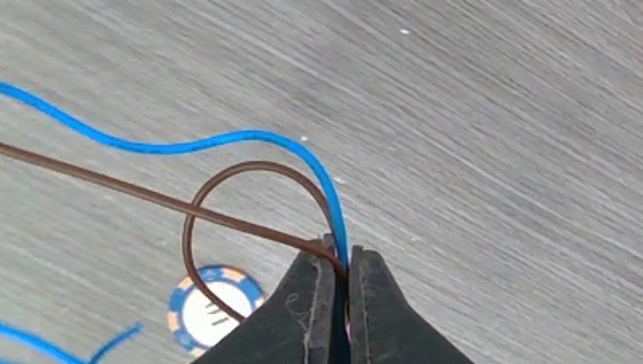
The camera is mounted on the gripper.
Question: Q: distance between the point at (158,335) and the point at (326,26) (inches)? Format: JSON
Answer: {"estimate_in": 6}

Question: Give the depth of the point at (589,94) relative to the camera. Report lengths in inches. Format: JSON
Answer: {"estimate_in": 11}

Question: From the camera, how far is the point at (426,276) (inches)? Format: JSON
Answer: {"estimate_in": 11}

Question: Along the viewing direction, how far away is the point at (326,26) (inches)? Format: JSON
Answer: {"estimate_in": 11}

